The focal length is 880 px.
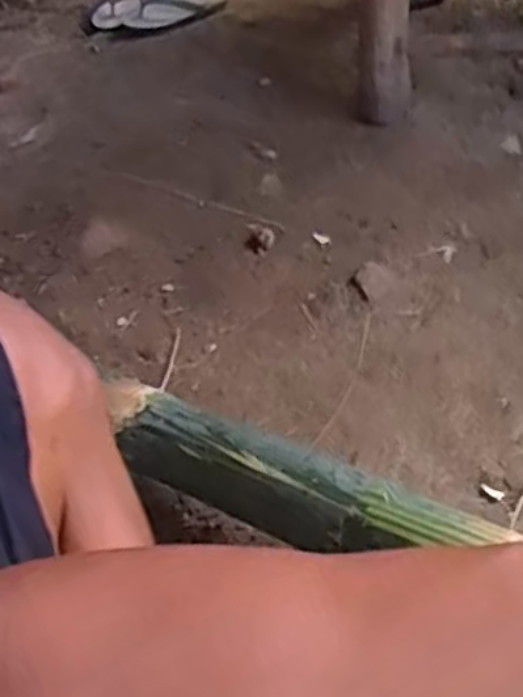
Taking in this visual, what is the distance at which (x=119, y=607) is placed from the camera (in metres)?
0.268

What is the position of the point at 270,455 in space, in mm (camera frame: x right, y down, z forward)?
(10, 96, 793)

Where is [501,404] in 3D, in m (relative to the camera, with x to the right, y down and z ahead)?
(0.266, 0.061, 0.949)

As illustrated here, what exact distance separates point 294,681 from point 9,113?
149.8cm

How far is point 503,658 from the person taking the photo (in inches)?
9.99

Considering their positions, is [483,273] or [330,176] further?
[330,176]

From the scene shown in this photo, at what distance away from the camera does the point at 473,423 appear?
3.066 ft

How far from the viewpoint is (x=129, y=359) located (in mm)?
1093

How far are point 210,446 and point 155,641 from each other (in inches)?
22.40

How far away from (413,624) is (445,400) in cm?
72.4

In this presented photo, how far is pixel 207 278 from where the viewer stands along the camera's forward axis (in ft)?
3.868

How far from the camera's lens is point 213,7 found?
5.838ft

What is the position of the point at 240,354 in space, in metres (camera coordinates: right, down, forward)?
(-0.023, 0.007, 1.061)

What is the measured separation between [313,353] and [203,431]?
24.2cm

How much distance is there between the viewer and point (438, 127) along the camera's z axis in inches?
55.25

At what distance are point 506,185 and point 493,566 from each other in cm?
108.5

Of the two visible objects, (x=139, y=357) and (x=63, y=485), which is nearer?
(x=63, y=485)

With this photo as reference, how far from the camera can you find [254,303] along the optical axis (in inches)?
43.58

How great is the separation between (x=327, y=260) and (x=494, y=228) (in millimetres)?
243

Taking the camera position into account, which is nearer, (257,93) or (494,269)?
(494,269)

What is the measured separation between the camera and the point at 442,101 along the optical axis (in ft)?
5.012

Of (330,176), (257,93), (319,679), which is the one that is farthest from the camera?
(257,93)

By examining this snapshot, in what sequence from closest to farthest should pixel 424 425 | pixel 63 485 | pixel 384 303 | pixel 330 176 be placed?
pixel 63 485, pixel 424 425, pixel 384 303, pixel 330 176
